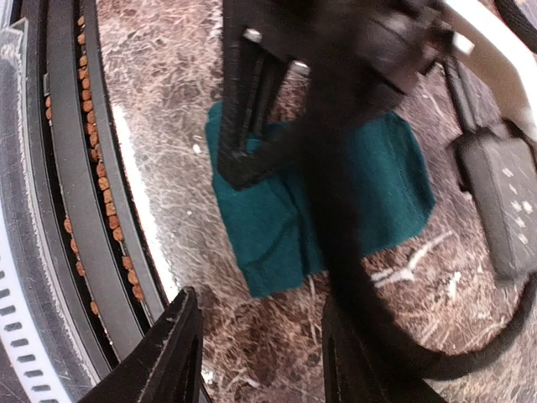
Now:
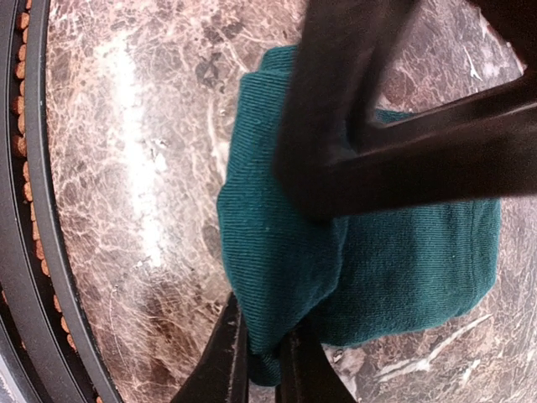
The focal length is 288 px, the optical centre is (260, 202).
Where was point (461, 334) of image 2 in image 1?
[432, 247]
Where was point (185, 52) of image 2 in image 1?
[201, 85]
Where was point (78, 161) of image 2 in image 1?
[142, 155]
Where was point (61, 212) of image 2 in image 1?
[132, 189]
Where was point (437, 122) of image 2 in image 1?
moved
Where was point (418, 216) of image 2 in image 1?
[362, 157]
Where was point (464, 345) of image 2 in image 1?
[438, 257]
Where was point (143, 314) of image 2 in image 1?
[194, 249]
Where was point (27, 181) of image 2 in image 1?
[100, 177]
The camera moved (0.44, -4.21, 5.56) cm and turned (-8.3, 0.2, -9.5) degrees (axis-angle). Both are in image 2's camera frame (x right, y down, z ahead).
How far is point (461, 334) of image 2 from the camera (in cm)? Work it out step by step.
Same point in image 1: (432, 247)
Lens distortion: too large to triangulate
Depth by eye ≈ 10.8 cm
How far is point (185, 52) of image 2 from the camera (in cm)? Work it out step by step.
Same point in image 1: (201, 85)
Lens distortion: too large to triangulate
Depth by eye ≈ 8.5 cm
